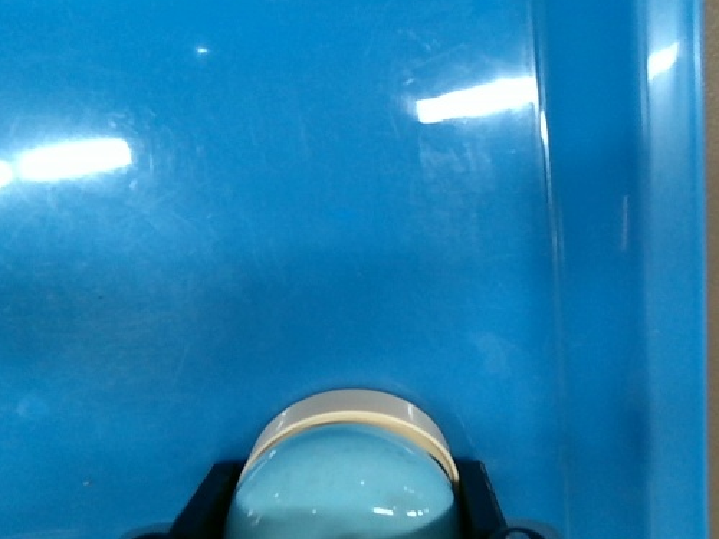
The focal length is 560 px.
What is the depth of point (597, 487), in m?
0.141
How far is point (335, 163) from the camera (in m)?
0.139
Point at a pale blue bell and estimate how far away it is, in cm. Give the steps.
Position in the image: (344, 510)
Endpoints: (230, 507), (459, 507)
Span in the image = 459 - 230 = 229 px
Real span ≈ 5.2 cm
Distance from the camera = focal length · real span / span in the image = 560 · 5.2 / 229 = 12.7 cm
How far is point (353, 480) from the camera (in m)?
0.120
